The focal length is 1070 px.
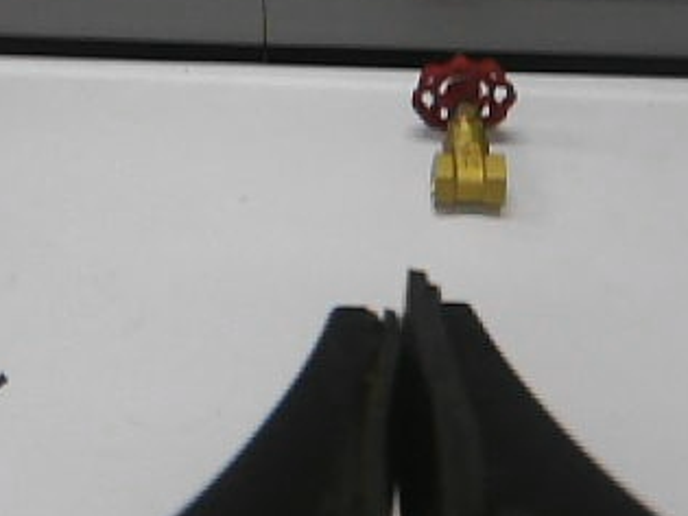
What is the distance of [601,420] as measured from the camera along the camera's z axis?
41.2 cm

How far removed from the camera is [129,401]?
0.42 meters

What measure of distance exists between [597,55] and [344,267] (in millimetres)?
214

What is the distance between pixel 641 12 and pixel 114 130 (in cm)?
28.5

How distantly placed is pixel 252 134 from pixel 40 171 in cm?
10.3

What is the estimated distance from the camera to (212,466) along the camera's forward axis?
1.302 feet

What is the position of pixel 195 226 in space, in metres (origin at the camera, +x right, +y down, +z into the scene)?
(-0.067, -0.015, 0.492)

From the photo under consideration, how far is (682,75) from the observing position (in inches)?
23.13

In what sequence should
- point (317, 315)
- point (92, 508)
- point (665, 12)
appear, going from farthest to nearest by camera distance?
point (665, 12) → point (317, 315) → point (92, 508)

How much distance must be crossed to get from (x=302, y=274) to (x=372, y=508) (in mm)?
388

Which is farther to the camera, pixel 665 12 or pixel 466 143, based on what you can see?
pixel 665 12

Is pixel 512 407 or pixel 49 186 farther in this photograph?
pixel 49 186

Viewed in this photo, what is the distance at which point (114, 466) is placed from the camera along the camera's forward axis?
397 mm

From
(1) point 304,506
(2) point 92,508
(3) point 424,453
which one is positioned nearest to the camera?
(1) point 304,506

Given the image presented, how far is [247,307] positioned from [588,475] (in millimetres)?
374

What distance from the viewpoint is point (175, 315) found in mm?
451

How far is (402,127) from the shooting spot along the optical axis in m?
0.55

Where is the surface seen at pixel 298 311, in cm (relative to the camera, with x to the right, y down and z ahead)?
(-1.9, 2.2, 45.4)

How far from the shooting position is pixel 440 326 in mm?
120

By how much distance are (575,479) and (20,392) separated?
365 millimetres

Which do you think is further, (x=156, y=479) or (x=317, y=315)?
(x=317, y=315)

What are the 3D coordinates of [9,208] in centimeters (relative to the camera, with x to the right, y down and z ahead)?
(-15.2, -2.3, 49.9)

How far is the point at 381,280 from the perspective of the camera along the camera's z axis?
468mm
